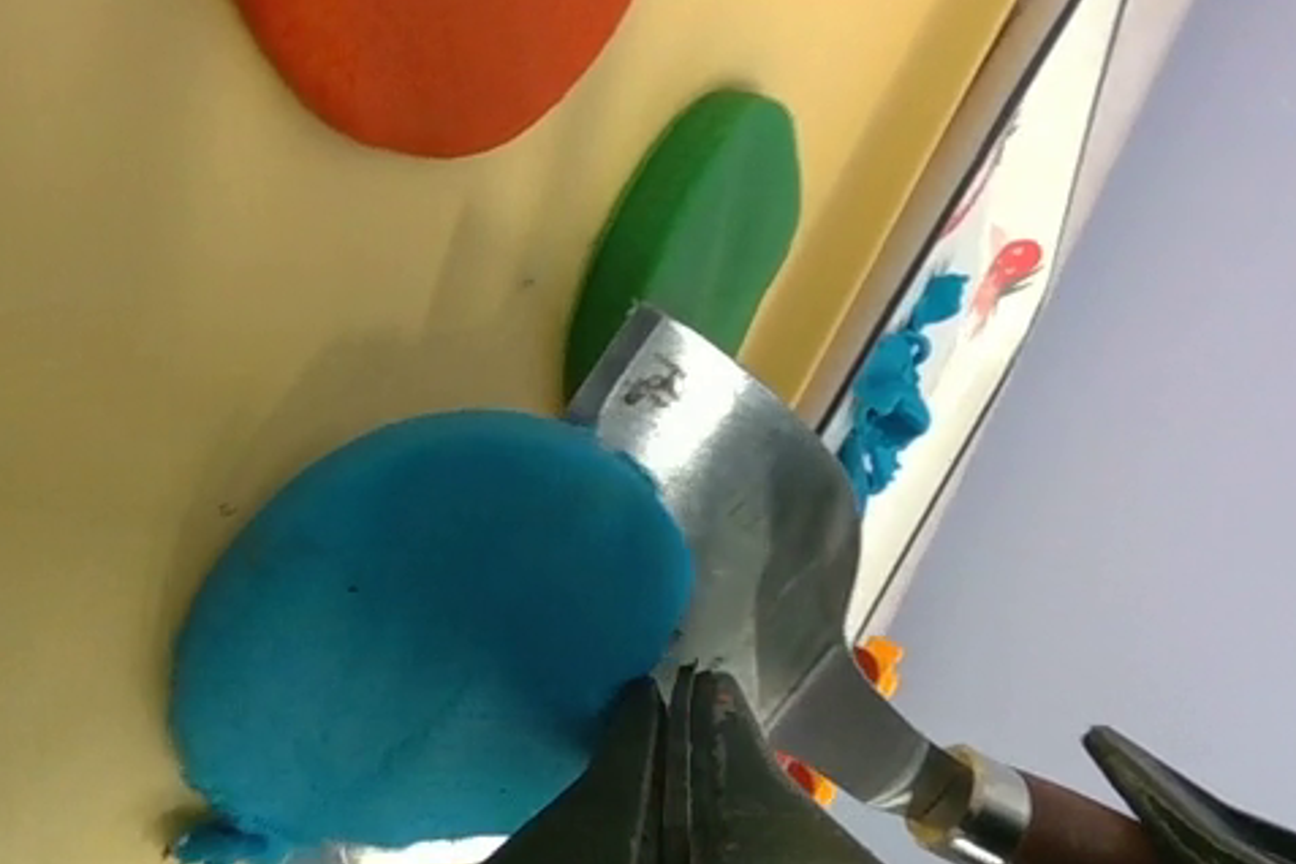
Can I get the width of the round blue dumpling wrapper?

0.056 m

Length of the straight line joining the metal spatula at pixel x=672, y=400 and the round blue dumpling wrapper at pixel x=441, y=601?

0.036 m

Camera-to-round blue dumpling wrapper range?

0.125 m

